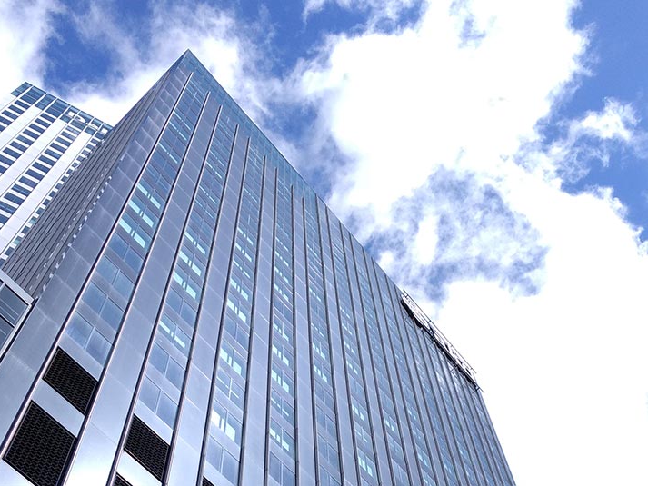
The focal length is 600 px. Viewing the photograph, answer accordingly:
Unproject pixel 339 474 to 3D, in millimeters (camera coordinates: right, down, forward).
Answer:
(1031, 15555, 40613)

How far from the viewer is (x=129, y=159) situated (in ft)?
139

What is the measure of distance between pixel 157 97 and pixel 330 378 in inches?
1201

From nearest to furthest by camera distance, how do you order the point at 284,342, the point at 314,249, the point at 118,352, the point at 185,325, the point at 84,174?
the point at 118,352, the point at 185,325, the point at 284,342, the point at 84,174, the point at 314,249

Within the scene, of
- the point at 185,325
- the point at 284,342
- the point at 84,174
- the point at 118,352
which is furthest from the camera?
the point at 84,174

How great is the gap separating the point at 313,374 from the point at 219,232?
1349 cm

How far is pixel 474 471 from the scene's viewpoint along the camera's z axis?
217ft

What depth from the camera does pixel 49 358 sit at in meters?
24.1

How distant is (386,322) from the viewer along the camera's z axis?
78.4 m

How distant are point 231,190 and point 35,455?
3749cm

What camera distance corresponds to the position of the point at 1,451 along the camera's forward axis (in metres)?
19.8

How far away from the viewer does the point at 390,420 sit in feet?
183

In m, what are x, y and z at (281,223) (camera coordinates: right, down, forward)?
(-4.56, -2.04, 64.44)

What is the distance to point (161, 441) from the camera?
27023 mm

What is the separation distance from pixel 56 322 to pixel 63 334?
2.13 ft

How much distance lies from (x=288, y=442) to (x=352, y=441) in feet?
31.6

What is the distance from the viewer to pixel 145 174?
4273 cm

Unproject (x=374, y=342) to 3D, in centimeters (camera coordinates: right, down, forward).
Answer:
(573, 1118, 6834)

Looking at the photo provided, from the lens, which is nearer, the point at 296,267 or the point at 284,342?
the point at 284,342

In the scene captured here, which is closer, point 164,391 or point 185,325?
point 164,391

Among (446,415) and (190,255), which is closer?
(190,255)

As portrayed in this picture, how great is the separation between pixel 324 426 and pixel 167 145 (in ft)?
83.4

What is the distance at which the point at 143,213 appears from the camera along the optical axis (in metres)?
38.9
